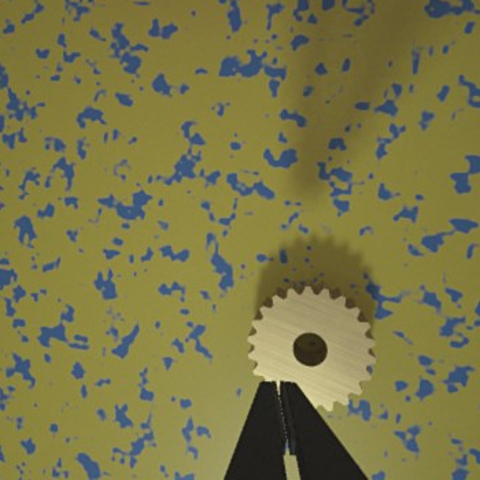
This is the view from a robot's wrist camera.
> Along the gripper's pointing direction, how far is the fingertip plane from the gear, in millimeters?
Approximately 27 mm.
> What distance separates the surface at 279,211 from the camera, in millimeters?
Approximately 154 mm.
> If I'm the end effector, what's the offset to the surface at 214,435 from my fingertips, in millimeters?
21 mm to the left, 53 mm down, 42 mm forward.
